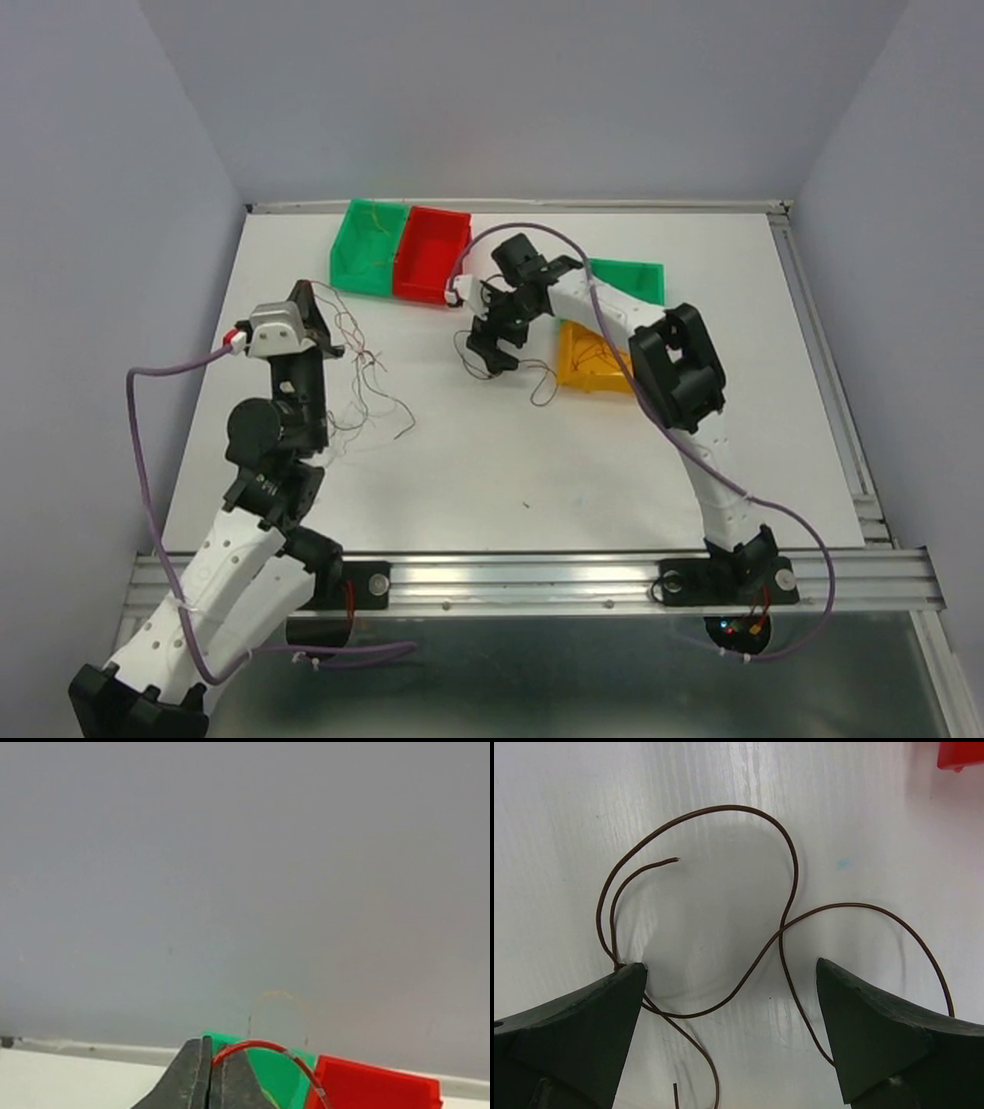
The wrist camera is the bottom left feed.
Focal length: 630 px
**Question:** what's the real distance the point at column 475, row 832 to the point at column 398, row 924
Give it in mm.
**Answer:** 118 millimetres

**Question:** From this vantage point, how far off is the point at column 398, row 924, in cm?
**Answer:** 66.2 centimetres

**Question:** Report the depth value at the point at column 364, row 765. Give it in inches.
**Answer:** 23.5 inches

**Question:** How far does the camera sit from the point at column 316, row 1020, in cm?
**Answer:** 71.9 centimetres

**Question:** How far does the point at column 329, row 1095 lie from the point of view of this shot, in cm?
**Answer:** 61.3 centimetres

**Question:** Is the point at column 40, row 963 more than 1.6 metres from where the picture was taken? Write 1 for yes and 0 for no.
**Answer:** 0

